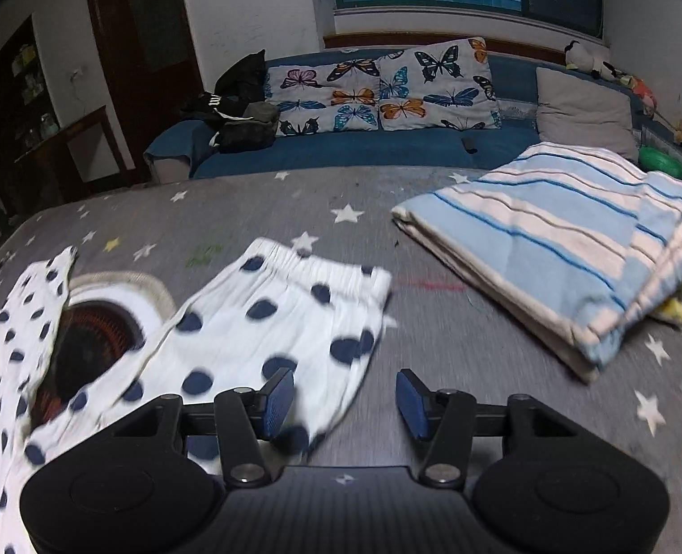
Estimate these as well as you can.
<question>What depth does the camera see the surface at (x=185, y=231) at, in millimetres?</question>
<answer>Around 318 millimetres</answer>
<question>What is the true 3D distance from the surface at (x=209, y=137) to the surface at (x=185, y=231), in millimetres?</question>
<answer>Around 1228 millimetres</answer>
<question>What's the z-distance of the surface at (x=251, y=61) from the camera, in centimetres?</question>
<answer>Around 148.8 centimetres</answer>
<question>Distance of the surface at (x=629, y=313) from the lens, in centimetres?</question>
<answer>Around 13.1 centimetres</answer>
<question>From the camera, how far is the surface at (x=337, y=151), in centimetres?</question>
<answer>Around 124.8 centimetres</answer>
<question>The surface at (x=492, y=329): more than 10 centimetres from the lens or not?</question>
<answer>Yes</answer>
